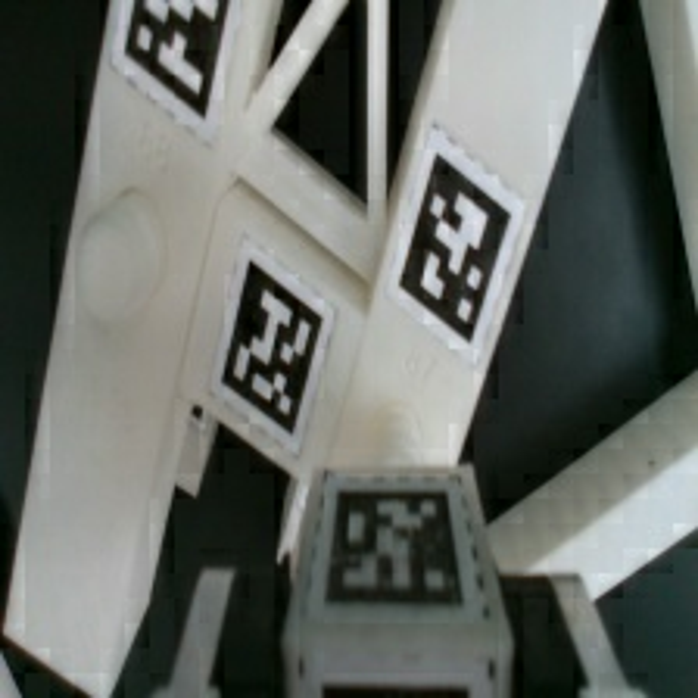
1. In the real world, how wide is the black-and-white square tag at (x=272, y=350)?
That'd be about 0.026 meters.
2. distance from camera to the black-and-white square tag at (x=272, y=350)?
Roughly 0.132 meters from the viewpoint.
